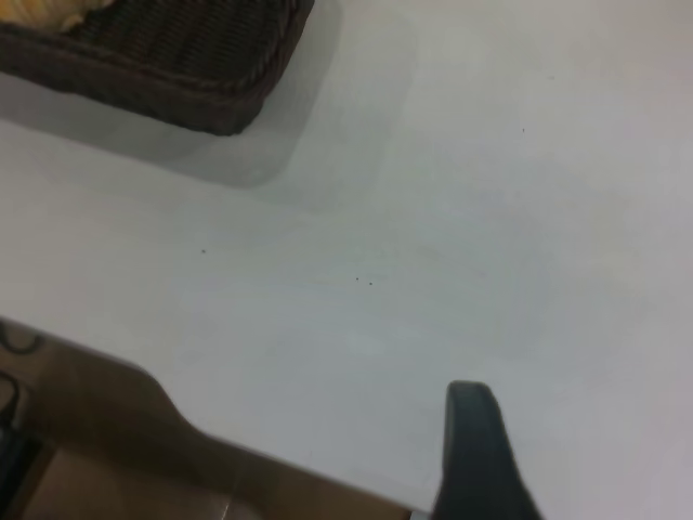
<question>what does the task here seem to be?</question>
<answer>unclear, maybe moving something to or from a basket</answer>
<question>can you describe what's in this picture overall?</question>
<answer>a mostly bare white tabletop with a few small dark specks on it, seen from above. a dark brown woven basket with something yellowish in it sits at the top left, and a dark gripper finger pokes in from the bottom. past the table's edge at the lower left there's a brownish area with some dark, out-of-focus things.</answer>
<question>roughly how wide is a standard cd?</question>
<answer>a standard cd is about 12 centimetres across.</answer>
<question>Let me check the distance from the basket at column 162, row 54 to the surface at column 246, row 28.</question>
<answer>Around 2.7 in.</answer>
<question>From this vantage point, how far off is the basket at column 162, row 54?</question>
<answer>Around 20.1 in.</answer>
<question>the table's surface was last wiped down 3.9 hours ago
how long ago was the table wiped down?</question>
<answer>3.9 hours ago</answer>
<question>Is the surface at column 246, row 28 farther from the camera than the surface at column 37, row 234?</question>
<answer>Yes.</answer>
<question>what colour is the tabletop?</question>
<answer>white, slightly greyish</answer>
